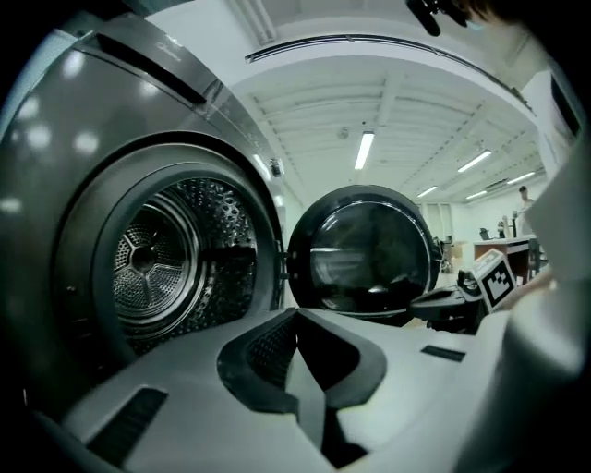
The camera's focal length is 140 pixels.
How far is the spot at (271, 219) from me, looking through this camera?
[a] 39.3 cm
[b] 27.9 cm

a

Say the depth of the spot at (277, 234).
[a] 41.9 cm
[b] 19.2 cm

a

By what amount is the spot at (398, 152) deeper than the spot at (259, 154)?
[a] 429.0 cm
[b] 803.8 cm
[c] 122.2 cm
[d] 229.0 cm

d

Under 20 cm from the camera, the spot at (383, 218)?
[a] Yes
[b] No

b

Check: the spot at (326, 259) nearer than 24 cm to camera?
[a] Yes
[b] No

b

